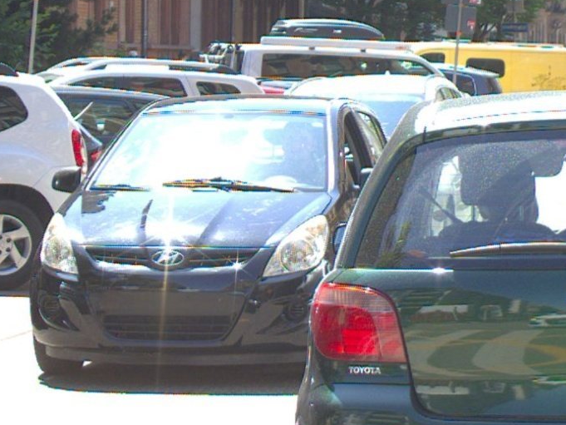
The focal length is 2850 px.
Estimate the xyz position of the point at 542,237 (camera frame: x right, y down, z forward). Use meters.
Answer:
(0.80, 0.08, 8.80)

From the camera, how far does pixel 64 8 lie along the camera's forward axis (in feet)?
144

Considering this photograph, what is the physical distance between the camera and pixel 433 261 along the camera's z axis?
7.70 metres

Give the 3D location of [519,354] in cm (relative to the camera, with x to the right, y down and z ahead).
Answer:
(61, 36, 734)

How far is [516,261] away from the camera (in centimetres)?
762

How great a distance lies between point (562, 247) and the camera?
8652 mm

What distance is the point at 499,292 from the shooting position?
24.2 feet

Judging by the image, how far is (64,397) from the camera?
14.5 meters

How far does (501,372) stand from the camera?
7.26m

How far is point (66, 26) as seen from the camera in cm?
4286

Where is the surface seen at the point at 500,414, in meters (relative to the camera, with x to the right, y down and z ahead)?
(0.55, 0.51, 7.31)

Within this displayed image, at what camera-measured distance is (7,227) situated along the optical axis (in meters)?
18.5
